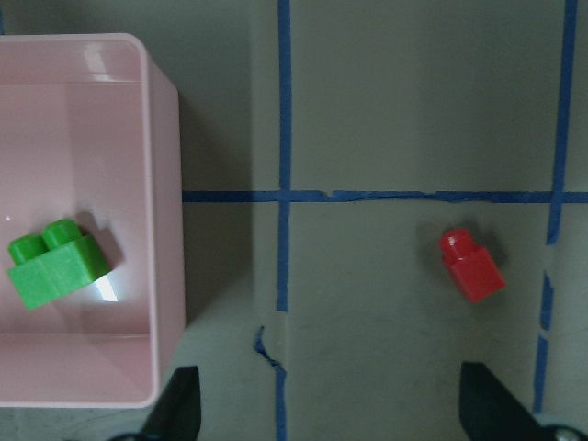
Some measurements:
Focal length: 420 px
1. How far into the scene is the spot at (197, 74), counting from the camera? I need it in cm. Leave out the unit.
35.5
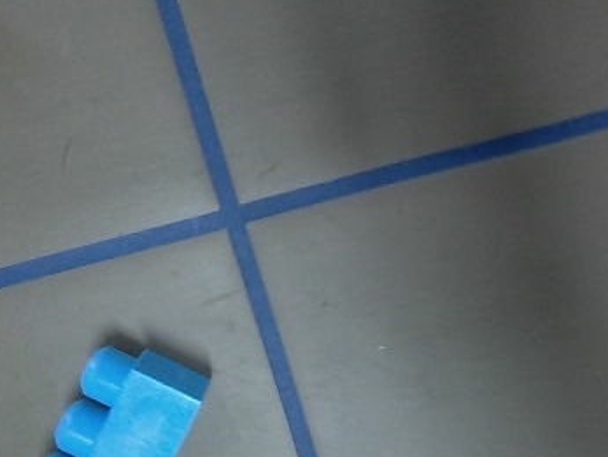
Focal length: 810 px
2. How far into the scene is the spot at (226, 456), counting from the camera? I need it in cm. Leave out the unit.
42.3
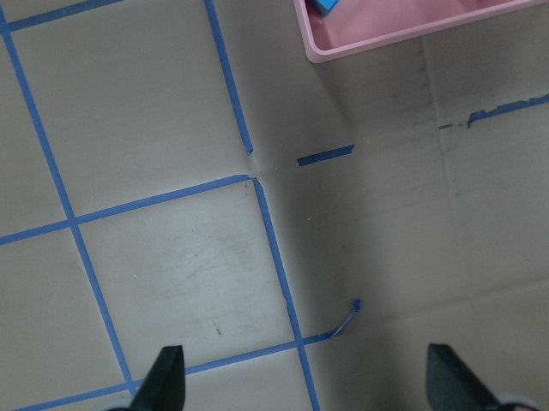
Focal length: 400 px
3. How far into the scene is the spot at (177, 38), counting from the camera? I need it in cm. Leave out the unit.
47.0
